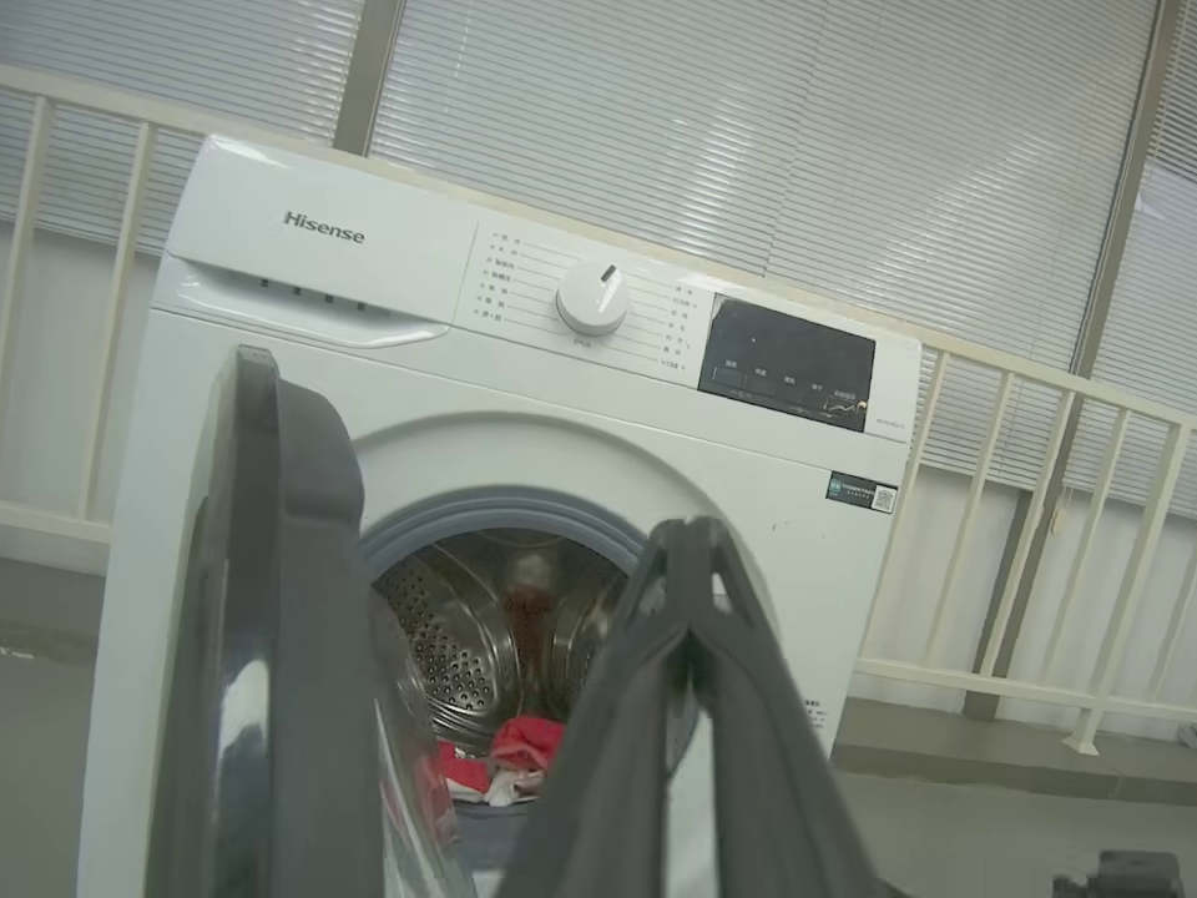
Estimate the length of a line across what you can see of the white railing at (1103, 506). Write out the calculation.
True span ≈ 87.2 cm
Edge pixels: (1041, 701), (1138, 397)
Apparent span = √((1138 - 1041)² + (701 - 397)²) = 319 px
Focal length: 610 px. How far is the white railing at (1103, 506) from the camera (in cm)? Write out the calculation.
Distance = focal length × true span / apparent span = 610 × 87.2 / 319 = 166.7 cm
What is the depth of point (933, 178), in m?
1.420
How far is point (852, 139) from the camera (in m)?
1.373
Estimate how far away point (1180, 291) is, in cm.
157.6
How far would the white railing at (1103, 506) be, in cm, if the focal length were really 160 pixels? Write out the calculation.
Distance = focal length × true span / apparent span = 160 × 87.2 / 319 = 43.7 cm
